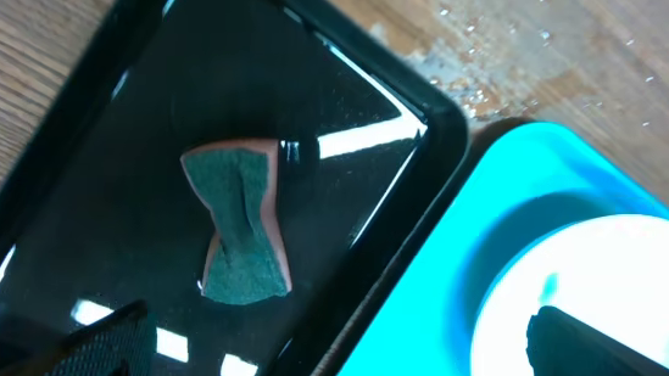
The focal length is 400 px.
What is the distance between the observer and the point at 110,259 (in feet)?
0.777

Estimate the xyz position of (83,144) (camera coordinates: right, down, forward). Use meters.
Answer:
(-0.138, -0.024, 0.219)

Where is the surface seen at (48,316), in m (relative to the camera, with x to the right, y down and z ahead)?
(-0.170, 0.077, 0.237)

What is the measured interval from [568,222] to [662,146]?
97mm

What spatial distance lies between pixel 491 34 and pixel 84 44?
0.241m

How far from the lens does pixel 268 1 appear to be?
8.69 inches

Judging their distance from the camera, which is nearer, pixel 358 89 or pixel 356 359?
pixel 358 89

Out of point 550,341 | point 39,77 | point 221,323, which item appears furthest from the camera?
point 221,323

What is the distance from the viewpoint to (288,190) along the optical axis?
247 millimetres

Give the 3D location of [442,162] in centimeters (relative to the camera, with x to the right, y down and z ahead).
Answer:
(6.4, -1.5, 23.3)

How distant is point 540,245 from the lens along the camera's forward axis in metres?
0.264

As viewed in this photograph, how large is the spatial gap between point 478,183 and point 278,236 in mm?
141

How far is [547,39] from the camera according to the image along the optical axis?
26.1cm

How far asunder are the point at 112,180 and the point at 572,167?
30.3 cm

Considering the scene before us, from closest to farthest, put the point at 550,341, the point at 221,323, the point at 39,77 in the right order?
the point at 550,341, the point at 39,77, the point at 221,323

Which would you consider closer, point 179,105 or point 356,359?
point 179,105

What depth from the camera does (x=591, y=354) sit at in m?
0.072

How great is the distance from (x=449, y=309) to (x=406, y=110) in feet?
0.494

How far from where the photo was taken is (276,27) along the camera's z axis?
225 millimetres

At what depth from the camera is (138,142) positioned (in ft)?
0.739

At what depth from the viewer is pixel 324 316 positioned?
256 mm

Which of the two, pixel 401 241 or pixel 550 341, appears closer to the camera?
pixel 550 341
